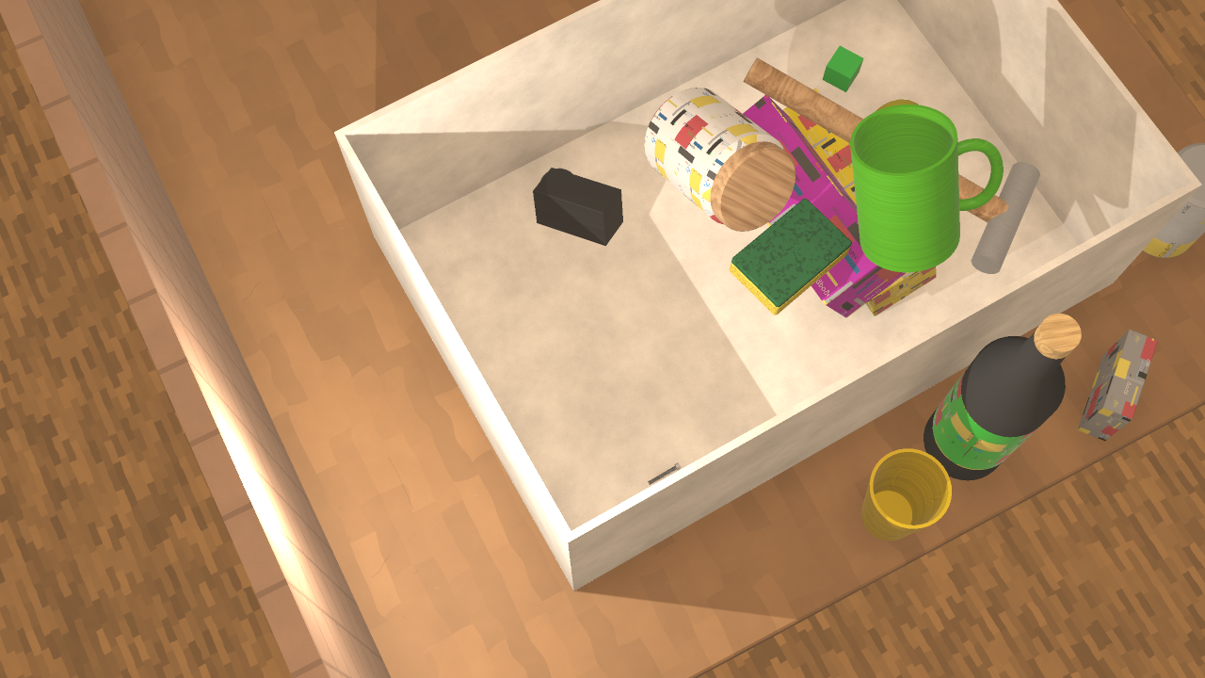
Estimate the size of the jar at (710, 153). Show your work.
Physical size ≈ 13.8 cm
Opposite edges: (656, 112), (782, 208)
Apparent size = sqrt((782 - 656)^2 + (208 - 112)^2) = 158 px
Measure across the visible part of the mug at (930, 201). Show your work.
Physical size ≈ 13.1 cm
Opposite edges: (921, 105), (937, 264)
Apparent size = sqrt((937 - 921)^2 + (264 - 105)^2) = 160 px
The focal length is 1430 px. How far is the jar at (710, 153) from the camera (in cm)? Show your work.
Depth = focal length * physical size / apparent size = 1430 * 13.8 / 158 = 124.9 cm
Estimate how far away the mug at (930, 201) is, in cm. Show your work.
Depth = focal length * physical size / apparent size = 1430 * 13.1 / 160 = 117.1 cm
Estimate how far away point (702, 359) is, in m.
1.361
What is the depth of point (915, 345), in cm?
113.6
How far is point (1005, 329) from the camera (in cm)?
129.1
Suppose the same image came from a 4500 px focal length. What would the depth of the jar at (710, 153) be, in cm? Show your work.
Depth = focal length * physical size / apparent size = 4500 * 13.8 / 158 = 393.0 cm
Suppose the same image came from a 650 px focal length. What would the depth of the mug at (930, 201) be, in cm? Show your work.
Depth = focal length * physical size / apparent size = 650 * 13.1 / 160 = 53.2 cm
